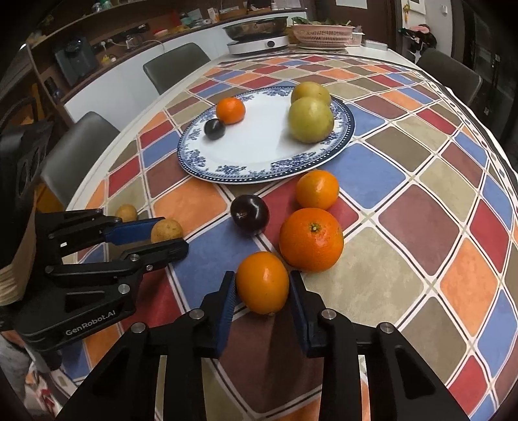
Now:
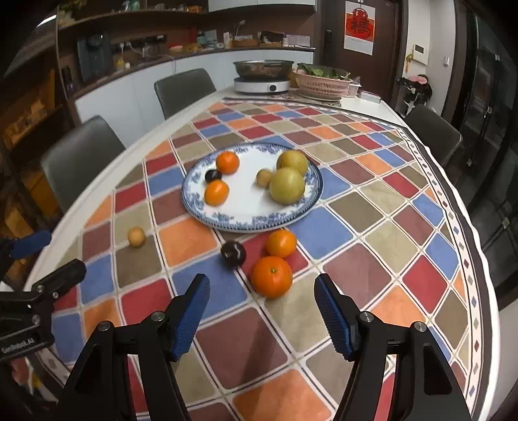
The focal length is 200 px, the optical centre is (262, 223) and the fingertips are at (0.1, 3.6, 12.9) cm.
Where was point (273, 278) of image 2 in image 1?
[316, 239]
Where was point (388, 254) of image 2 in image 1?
[449, 197]
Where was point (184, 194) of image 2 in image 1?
[180, 154]
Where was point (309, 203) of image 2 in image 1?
[342, 138]
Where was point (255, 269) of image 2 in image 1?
[286, 231]
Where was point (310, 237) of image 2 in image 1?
[353, 180]
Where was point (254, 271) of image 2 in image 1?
[284, 234]
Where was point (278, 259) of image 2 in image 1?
[318, 211]
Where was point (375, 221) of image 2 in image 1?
[424, 158]
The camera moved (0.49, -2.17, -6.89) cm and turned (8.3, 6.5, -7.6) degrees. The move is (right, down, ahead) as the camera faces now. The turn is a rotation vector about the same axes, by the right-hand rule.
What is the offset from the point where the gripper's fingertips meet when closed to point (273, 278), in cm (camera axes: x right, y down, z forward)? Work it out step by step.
Match in image 1: (316, 239)
Lens distortion: small
With the camera's turn undone = (316, 239) rotated by (-8.3, -6.5, 7.6) degrees = (289, 274)
Parallax in x = 289 − 273 = 16 px
Pixels from centre = 289 − 262 = 27 px
Depth = (focal length × move right − pixels from centre × move ahead) / parallax = (200 × 0.49 − 27 × (-6.89)) / 16 = (98 − (-186.03)) / 16 = 284.03 / 16 = 17.8 cm
Right of the camera ≈ 1.1 cm
Down from the camera ≈ 5.0 cm
From the fingertips = (right, down, depth) − fingertips = (1.1, 5.0, 17.8) − (0.1, 3.6, 12.9) = (1.0, 1.4, 4.9) cm
Would closing now pinch that exact spot? no
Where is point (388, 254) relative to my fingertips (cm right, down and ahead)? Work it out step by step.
Match in image 1: (449, 197)
Lens distortion: too large to triangulate
Depth ≈ 22.1 cm
Right of the camera ≈ 16.5 cm
Down from the camera ≈ 4.1 cm
From the fingertips = (right, down, depth) − fingertips = (16.5, 4.1, 22.1) − (0.1, 3.6, 12.9) = (16.4, 0.5, 9.2) cm
Would closing now pinch that exact spot? no
